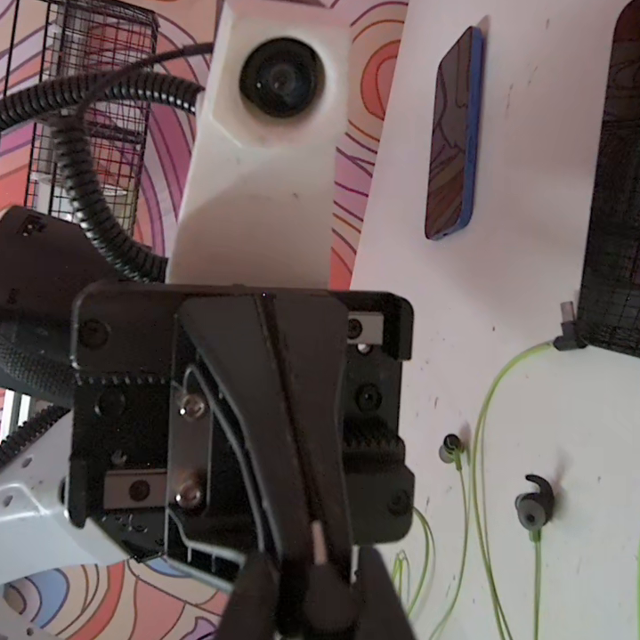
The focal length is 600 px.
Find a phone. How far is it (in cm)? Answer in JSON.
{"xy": [463, 65], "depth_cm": 46.7}
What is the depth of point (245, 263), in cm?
18.2
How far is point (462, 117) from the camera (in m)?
0.46
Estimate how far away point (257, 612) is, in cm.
7.7
